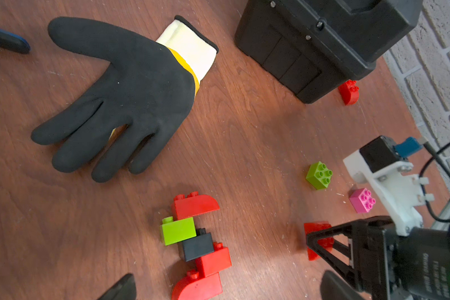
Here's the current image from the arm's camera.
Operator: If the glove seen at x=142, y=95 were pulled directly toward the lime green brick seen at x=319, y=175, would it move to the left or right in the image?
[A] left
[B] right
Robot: B
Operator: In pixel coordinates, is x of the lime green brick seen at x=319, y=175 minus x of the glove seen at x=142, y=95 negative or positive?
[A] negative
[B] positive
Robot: B
